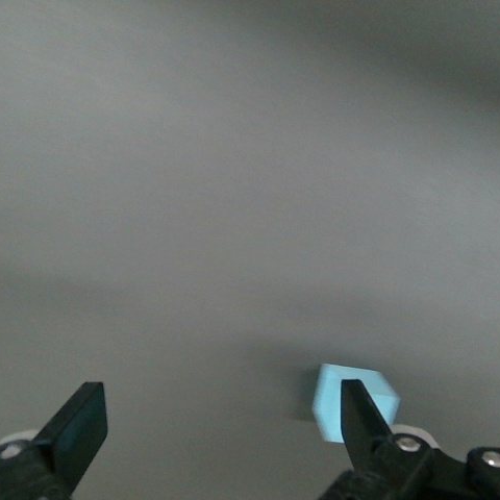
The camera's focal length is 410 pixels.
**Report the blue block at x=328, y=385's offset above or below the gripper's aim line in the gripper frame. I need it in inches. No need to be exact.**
down: 4 in

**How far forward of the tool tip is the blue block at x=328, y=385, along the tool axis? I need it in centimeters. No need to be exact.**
approx. 28 cm

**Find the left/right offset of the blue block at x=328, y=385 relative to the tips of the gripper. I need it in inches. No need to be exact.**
right: 4 in

